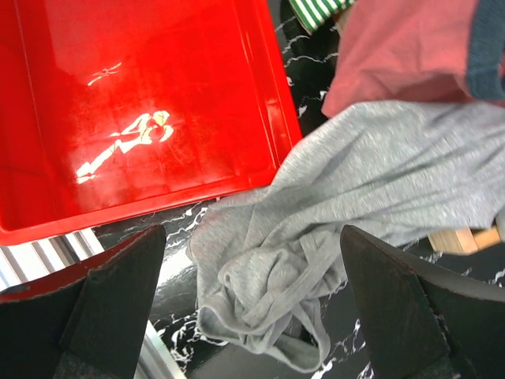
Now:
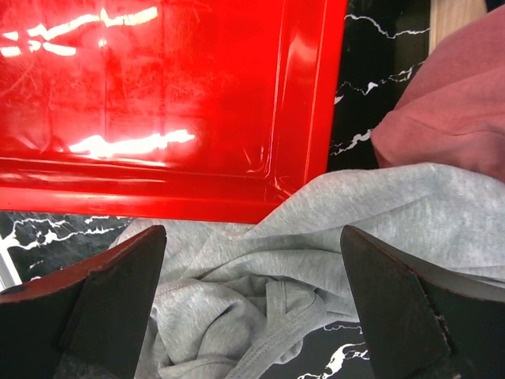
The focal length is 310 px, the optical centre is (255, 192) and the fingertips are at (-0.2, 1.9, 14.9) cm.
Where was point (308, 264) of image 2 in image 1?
[319, 208]
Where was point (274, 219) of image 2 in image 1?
[281, 174]
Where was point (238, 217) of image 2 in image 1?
[260, 182]
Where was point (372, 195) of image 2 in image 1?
[330, 136]
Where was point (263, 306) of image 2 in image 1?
[302, 255]
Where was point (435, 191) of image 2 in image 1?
[366, 122]
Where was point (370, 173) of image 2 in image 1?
[324, 124]
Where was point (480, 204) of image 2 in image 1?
[390, 117]
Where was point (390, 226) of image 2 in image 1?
[355, 158]
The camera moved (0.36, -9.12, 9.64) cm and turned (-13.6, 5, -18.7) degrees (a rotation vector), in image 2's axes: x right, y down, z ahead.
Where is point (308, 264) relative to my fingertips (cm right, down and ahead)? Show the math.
Same point in image 1: (319, 208)
Lens distortion: small
Without the rotation = (319, 208) rotated by (13.6, -5, 18.7) degrees = (296, 151)
Shift in y = 151 - 264 = -113 px
Pixels from centre = 151 - 192 = -41 px
Depth = (focal length * move down - pixels from centre * move ahead) / shift = (310 * (-9.12) - (-41) * 9.64) / (-113) = (-2827.2 - (-395.24)) / (-113) = -2431.96 / (-113) = 21.5 cm
Right of the camera = (x - centre x) * depth / focal length = (308 - 255) * 21.5 / 310 = 3.7 cm
Down from the camera = (y - centre y) * depth / focal length = (264 - 192) * 21.5 / 310 = 5.0 cm
From the fingertips = (right, down, depth) - fingertips = (3.7, 5.0, 21.5) - (-0.2, 1.9, 14.9) = (3.9, 3.1, 6.6) cm
If I closed now, would that point be between the fingertips? no
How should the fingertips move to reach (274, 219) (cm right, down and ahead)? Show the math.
Same point in image 1: (281, 174)
Lens distortion: small
Without the rotation = (281, 174) rotated by (13.6, -5, 18.7) degrees = (272, 105)
Shift in y = 105 - 219 = -114 px
Pixels from centre = 105 - 192 = -87 px
Depth = (focal length * move down - pixels from centre * move ahead) / shift = (310 * (-9.12) - (-87) * 9.64) / (-114) = (-2827.2 - (-838.68)) / (-114) = -1988.52 / (-114) = 17.4 cm
Right of the camera = (x - centre x) * depth / focal length = (274 - 255) * 17.4 / 310 = 1.1 cm
Down from the camera = (y - centre y) * depth / focal length = (219 - 192) * 17.4 / 310 = 1.5 cm
From the fingertips = (right, down, depth) - fingertips = (1.1, 1.5, 17.4) - (-0.2, 1.9, 14.9) = (1.3, -0.4, 2.5) cm
If I closed now, would that point be between the fingertips? no
